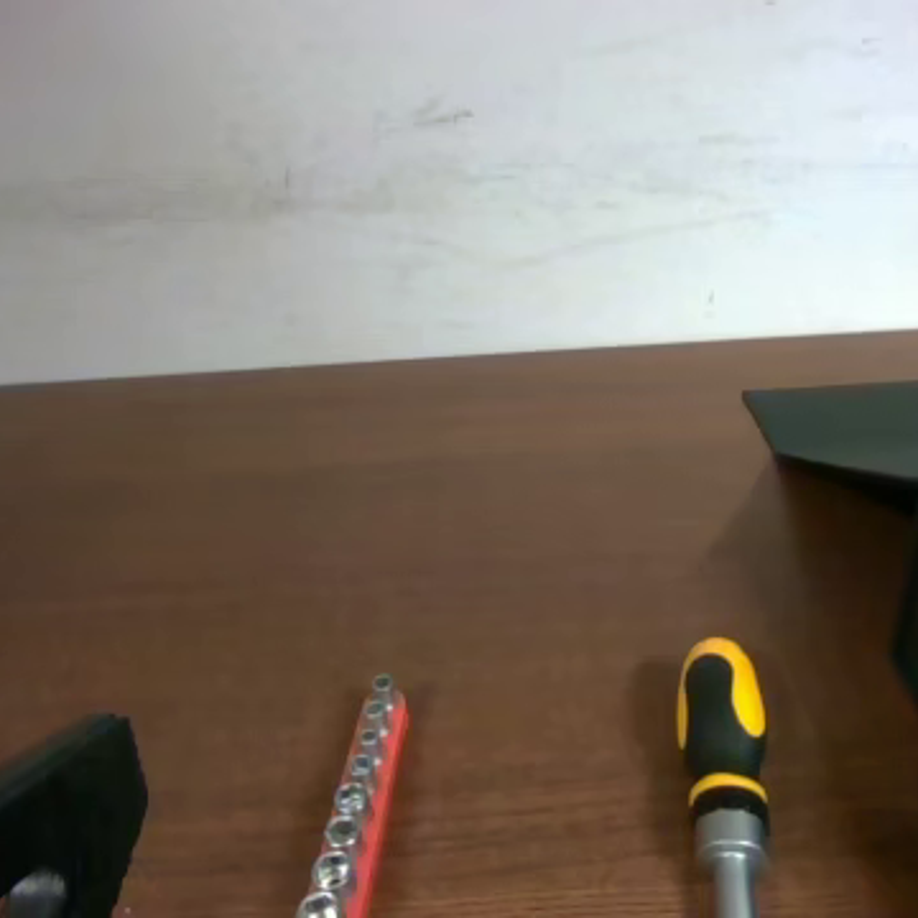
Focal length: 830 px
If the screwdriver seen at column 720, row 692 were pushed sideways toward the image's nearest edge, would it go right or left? Right
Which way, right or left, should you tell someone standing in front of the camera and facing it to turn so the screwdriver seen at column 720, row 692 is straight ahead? Left
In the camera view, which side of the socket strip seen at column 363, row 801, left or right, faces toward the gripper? Right
